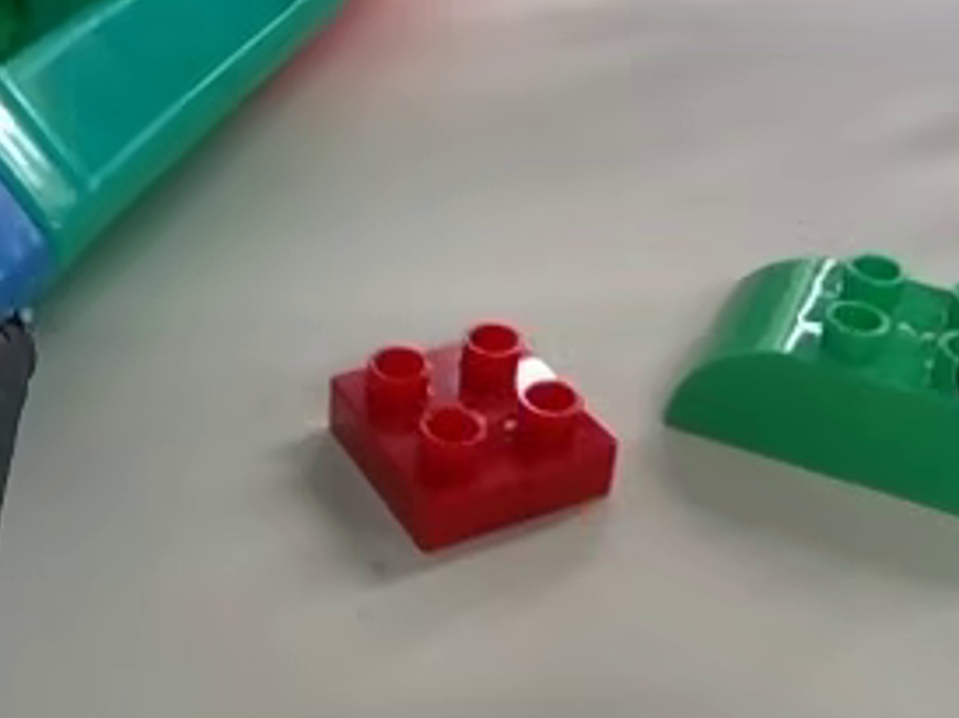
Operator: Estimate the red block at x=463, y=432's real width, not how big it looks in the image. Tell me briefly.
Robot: It measures about 32 mm.
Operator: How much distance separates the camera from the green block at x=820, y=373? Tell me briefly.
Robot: Somewhere near 198 mm.
